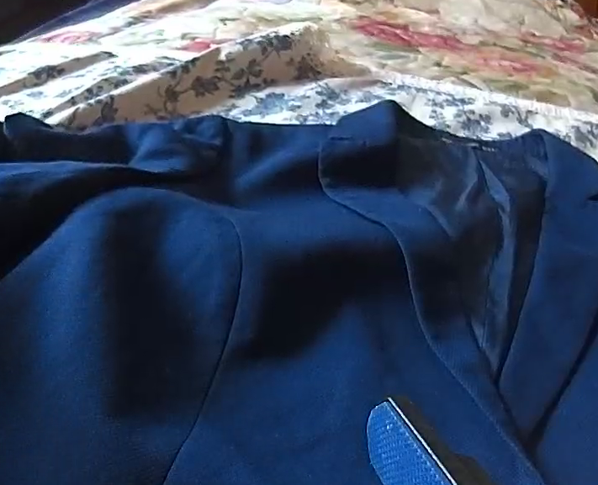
- camera range to the spot at <279, 358> (m): 0.196
- range to the jacket at <168, 360> (m): 0.177
- farther target (the spot at <298, 129>, the spot at <157, 233>): spot at <298, 129>
- the spot at <216, 264> distance from lens (m): 0.211
- the spot at <6, 95> camera depth (m): 0.454
